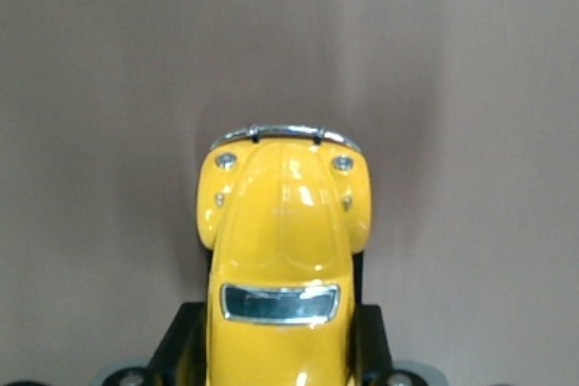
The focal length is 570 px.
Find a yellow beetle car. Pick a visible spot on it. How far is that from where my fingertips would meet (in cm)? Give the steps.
Where the fingertips would meet: at (283, 336), depth: about 16.4 cm
Yellow beetle car: at (282, 190), depth: about 14.5 cm
Ahead = object depth - fingertip depth = 14.5 - 16.4 = -1.9 cm
Right of the fingertips: about 0.1 cm
Down from the fingertips: about -4.4 cm
Total distance = sqrt(ahead^2 + right^2 + down^2) = sqrt((-1.9)^2 + 0.1^2 + (-4.4)^2) = 4.8 cm
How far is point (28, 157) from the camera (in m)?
0.161
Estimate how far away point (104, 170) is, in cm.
16.3
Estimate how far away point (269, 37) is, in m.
0.159
